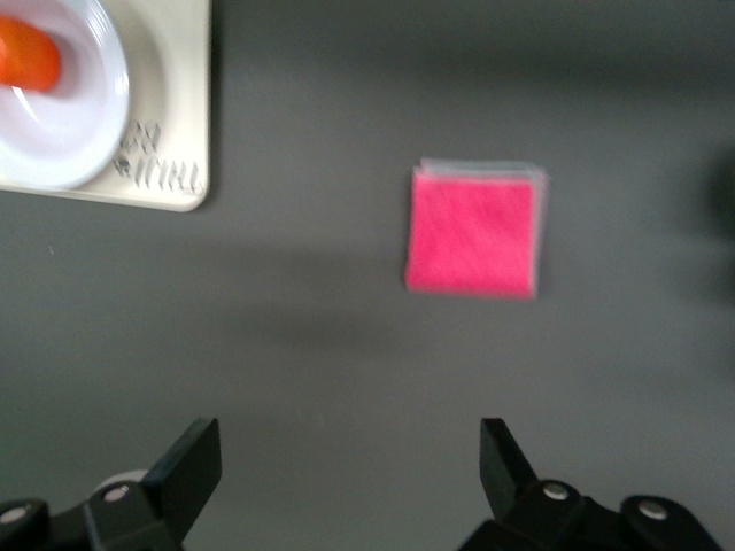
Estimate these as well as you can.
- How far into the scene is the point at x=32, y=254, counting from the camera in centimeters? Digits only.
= 53.2
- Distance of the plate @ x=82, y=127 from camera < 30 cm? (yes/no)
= no
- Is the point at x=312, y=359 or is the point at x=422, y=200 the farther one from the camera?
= point at x=312, y=359
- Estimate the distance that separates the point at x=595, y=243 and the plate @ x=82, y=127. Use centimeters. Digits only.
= 54.9
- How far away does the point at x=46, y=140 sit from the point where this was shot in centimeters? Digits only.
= 49.3
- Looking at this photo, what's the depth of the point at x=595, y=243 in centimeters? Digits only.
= 41.8
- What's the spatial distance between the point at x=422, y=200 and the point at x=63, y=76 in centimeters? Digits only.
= 40.8
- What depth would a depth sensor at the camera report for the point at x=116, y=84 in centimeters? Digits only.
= 46.5
